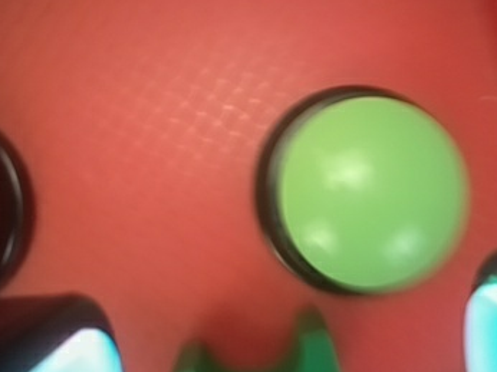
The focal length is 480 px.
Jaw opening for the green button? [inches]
2.8 in
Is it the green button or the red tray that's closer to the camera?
the green button
